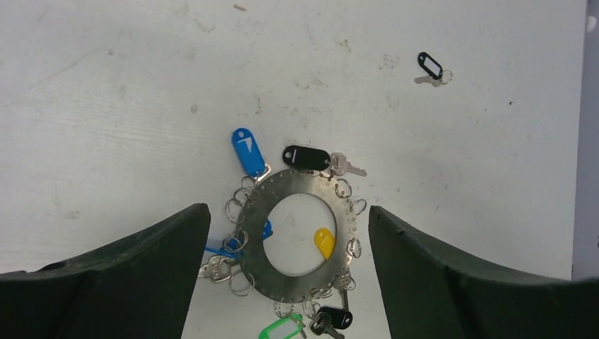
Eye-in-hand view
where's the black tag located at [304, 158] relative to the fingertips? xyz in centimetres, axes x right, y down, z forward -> (1.2, -3.2, 16.2)
